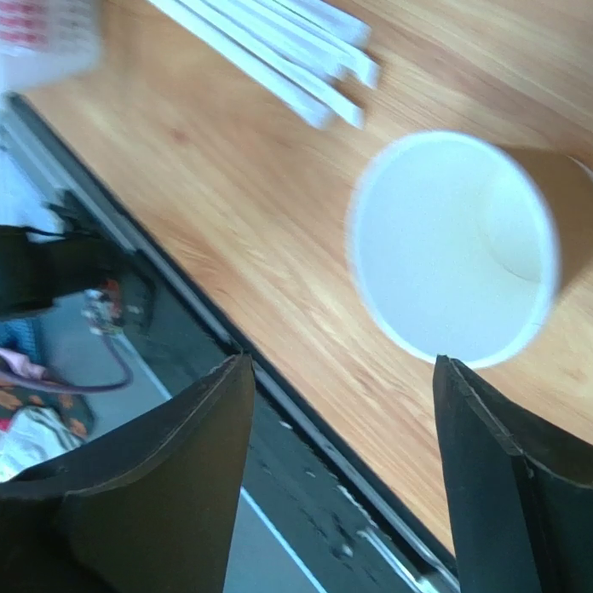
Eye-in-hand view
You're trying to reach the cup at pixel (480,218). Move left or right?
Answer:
Right.
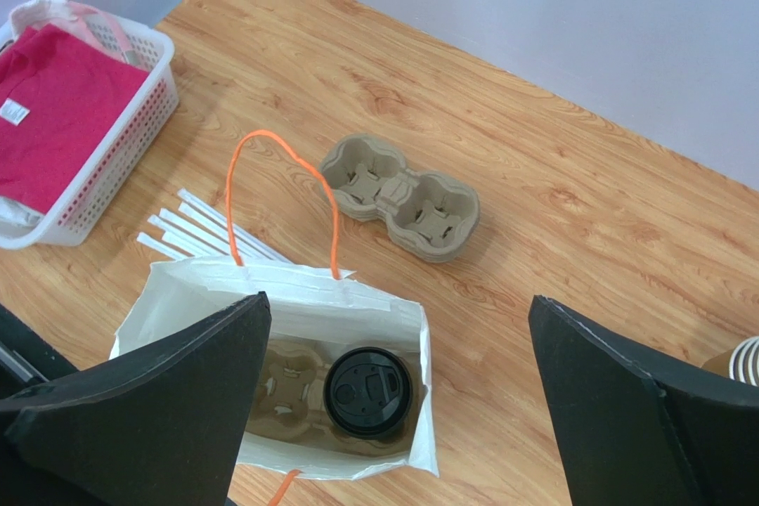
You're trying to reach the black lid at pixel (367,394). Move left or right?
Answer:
Left.
